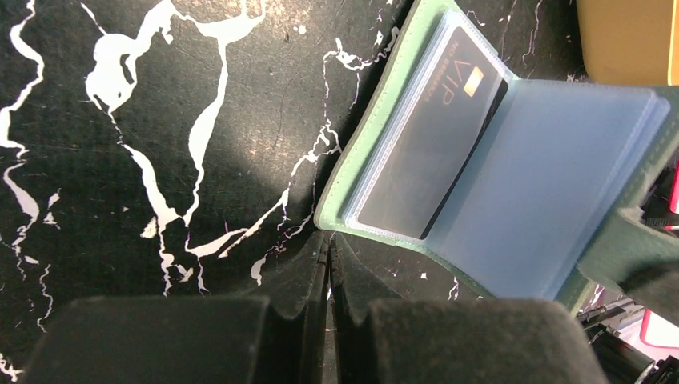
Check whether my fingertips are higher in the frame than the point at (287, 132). No.
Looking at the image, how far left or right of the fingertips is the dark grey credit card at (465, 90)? 59 mm to the right.
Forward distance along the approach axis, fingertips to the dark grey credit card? 46 mm.
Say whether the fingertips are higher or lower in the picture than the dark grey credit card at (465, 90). Lower.
